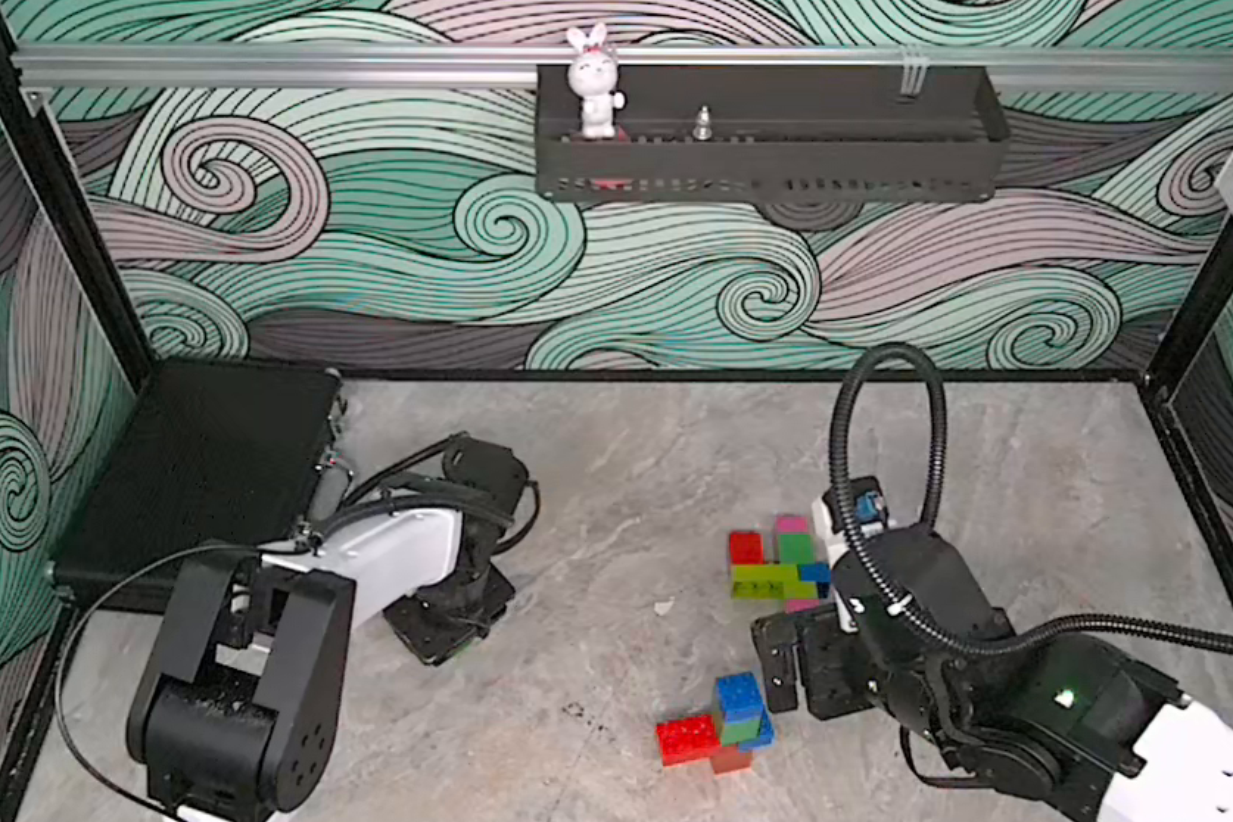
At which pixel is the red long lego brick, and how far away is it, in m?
(688, 738), 0.886 m
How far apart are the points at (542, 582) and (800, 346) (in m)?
0.427
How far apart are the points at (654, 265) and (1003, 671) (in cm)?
70.6
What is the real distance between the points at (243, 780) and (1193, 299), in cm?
110.0
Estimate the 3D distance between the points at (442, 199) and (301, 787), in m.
0.707
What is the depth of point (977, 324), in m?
1.232
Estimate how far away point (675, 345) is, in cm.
125.3
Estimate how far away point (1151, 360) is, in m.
1.255
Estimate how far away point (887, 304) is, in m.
1.211
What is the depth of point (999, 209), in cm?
111.5
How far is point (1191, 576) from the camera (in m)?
1.061
